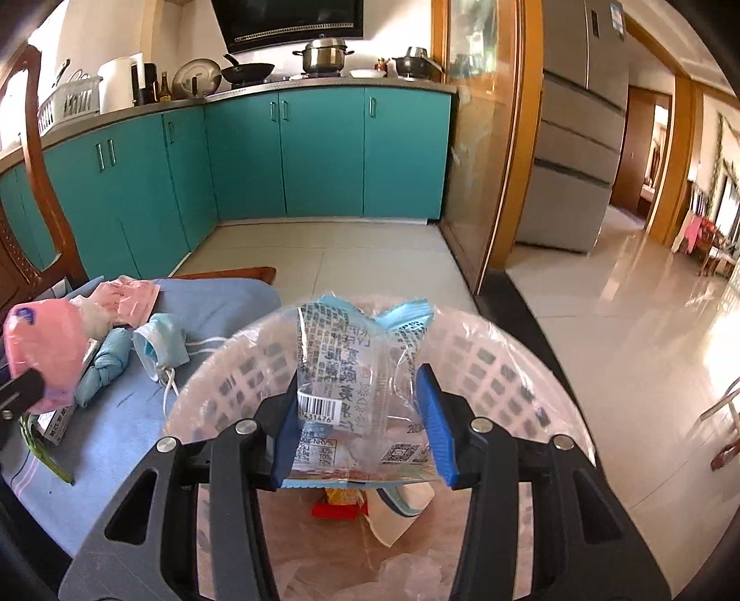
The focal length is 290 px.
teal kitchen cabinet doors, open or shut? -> all shut
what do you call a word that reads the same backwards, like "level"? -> a palindrome
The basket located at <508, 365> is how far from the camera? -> 8.2 inches
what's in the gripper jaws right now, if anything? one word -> wrapper
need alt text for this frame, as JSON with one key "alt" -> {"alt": "Gripper holding a clear and blue plastic wrapper over a lined waste basket, with a kitchen behind"}
